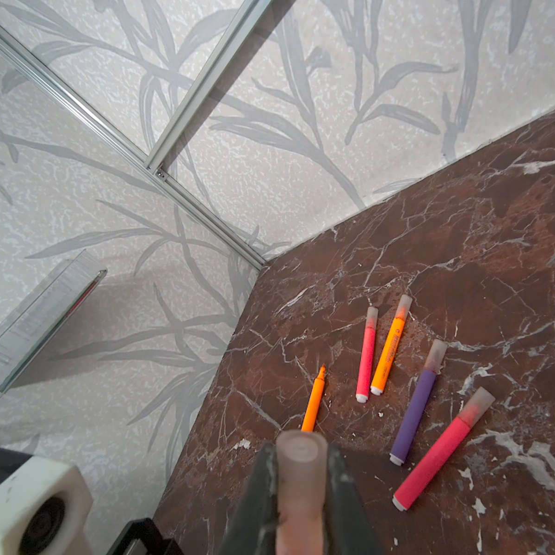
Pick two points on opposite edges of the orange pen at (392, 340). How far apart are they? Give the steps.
True size ~ 13.4 cm
Edge pixels: (375, 394), (407, 296)
Size in the image = sqrt((407 - 375)**2 + (394 - 296)**2) = 103 px
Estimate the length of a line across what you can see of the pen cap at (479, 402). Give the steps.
True size ~ 3.5 cm
Edge pixels: (464, 421), (488, 392)
Size in the image = sqrt((488 - 464)**2 + (421 - 392)**2) = 38 px
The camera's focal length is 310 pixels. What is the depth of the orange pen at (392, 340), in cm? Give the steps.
Distance from the camera = focal length * true size / size in the image = 310 * 13.4 / 103 = 40.3 cm
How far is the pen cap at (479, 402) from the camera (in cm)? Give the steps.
Distance from the camera = focal length * true size / size in the image = 310 * 3.5 / 38 = 28.6 cm
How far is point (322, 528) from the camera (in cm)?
6.3
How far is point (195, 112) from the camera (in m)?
0.68
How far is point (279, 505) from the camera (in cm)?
6.9
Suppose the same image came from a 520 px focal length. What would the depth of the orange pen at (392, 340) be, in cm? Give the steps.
Distance from the camera = focal length * true size / size in the image = 520 * 13.4 / 103 = 67.7 cm
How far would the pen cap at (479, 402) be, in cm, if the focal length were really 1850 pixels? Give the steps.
Distance from the camera = focal length * true size / size in the image = 1850 * 3.5 / 38 = 170.4 cm
